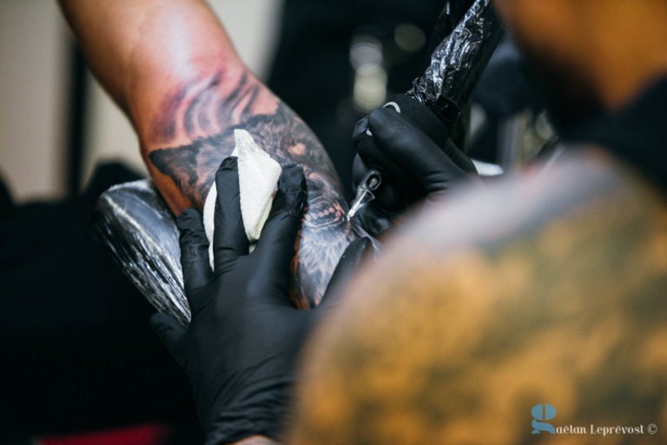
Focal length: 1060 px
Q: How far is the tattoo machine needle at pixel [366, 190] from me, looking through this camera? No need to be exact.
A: 32 inches
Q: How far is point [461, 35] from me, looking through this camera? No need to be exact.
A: 32 inches
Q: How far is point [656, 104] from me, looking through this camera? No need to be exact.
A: 23 inches
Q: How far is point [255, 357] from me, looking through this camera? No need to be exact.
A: 27 inches
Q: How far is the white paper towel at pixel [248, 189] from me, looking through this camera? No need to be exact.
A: 30 inches
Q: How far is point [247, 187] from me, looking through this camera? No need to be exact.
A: 31 inches
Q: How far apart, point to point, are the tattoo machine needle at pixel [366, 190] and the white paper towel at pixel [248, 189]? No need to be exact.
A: 4 inches
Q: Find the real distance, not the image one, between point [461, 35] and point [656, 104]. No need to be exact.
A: 9 inches
